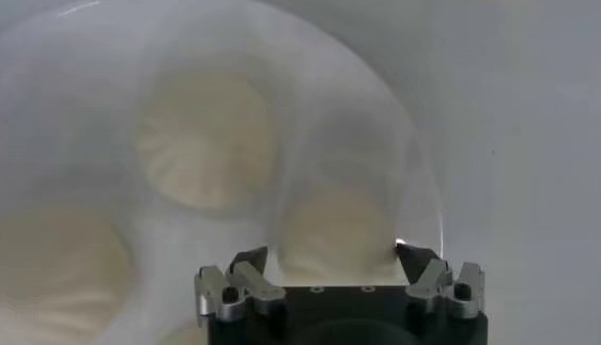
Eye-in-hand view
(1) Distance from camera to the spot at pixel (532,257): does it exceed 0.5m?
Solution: Nope.
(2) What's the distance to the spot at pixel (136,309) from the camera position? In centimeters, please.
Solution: Approx. 21.6cm.
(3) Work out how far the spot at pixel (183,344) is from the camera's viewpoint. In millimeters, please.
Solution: Approx. 221mm.
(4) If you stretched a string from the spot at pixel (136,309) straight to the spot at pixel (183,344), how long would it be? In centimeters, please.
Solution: Approx. 3.6cm.
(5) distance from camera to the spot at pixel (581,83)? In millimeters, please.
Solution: Approx. 287mm.
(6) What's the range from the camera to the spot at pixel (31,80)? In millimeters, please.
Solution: Approx. 193mm.
